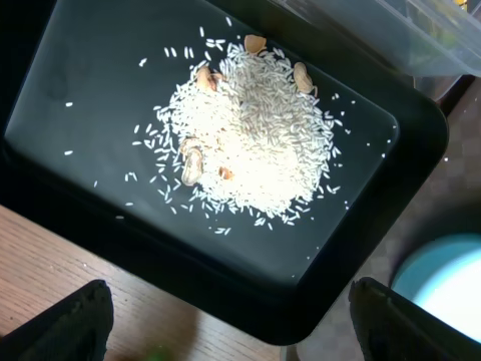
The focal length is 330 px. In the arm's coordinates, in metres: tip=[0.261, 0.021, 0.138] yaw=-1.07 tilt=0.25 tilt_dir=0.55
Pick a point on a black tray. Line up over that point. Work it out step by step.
Black tray: at (265, 277)
Spot straight below the gripper: (230, 187)
Offset right in the picture ≈ 0.027 m
Offset up in the picture ≈ -0.073 m
Picture right, in the arm's axes = (cos(yaw), sin(yaw)) = (cos(-1.07), sin(-1.07)) = (0.480, -0.877)
Picture up, in the arm's axes = (-sin(yaw), cos(yaw)) = (0.877, 0.480)
Move = offset right × picture right + offset up × picture up = 0.027 × (0.480, -0.877) + (-0.073) × (0.877, 0.480) = (-0.051, -0.059) m
Target = tip + move = (0.261, 0.021) + (-0.051, -0.059) = (0.210, -0.038) m
Length of the move = √((-0.051)² + (-0.059)²) = 0.078 m
Lined up before the move (within 0.02 m)? 0.078 ≥ 0.02, so no
